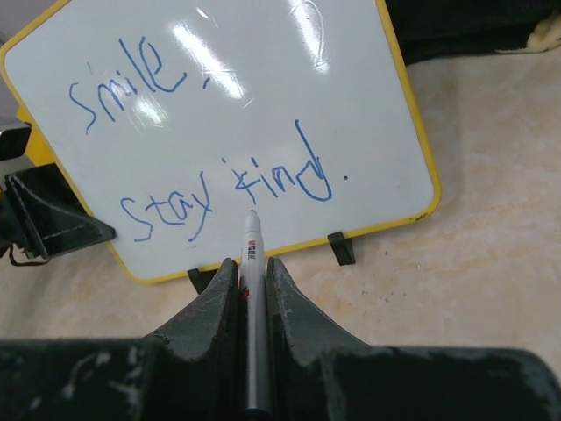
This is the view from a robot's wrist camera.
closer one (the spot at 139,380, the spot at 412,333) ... spot at 139,380
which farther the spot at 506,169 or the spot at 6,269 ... spot at 6,269
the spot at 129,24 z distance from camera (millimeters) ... 304
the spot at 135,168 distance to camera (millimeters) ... 365
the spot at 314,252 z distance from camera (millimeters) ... 377
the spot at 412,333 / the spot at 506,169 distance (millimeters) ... 164
